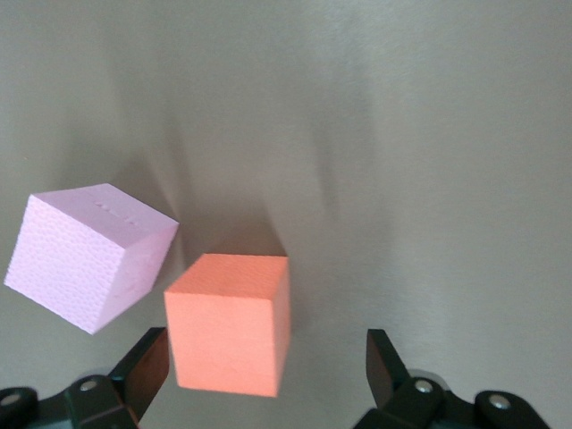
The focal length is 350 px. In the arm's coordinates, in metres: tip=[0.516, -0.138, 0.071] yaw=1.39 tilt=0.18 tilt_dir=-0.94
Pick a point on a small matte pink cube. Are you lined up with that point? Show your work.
Small matte pink cube: pixel (90, 252)
Spot straight below the gripper: (274, 326)
Offset right in the picture ≈ -0.099 m
Offset up in the picture ≈ 0.040 m
Picture right, in the arm's axes = (cos(yaw), sin(yaw)) = (cos(1.39), sin(1.39)) = (0.180, 0.984)
Picture up, in the arm's axes = (-sin(yaw), cos(yaw)) = (-0.984, 0.180)
Move = offset right × picture right + offset up × picture up = -0.099 × (0.180, 0.984) + 0.040 × (-0.984, 0.180) = (-0.057, -0.090) m
Goal = tip + move = (0.516, -0.138) + (-0.057, -0.090) = (0.459, -0.228) m
Length of the move = √((-0.057)² + (-0.090)²) = 0.107 m
Lined up (within 0.02 m)? 0.107 ≥ 0.02, so no
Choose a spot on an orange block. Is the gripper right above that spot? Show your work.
Orange block: pixel (227, 306)
Spot straight below the gripper: (274, 326)
Offset right in the picture ≈ -0.025 m
Offset up in the picture ≈ 0.012 m
Picture right, in the arm's axes = (cos(yaw), sin(yaw)) = (cos(1.39), sin(1.39)) = (0.180, 0.984)
Picture up, in the arm's axes = (-sin(yaw), cos(yaw)) = (-0.984, 0.180)
Move = offset right × picture right + offset up × picture up = -0.025 × (0.180, 0.984) + 0.012 × (-0.984, 0.180) = (-0.016, -0.022) m
Goal = tip + move = (0.516, -0.138) + (-0.016, -0.022) = (0.500, -0.160) m
Length of the move = √((-0.016)² + (-0.022)²) = 0.027 m
Lined up (within 0.02 m)? 0.027 ≥ 0.02, so no
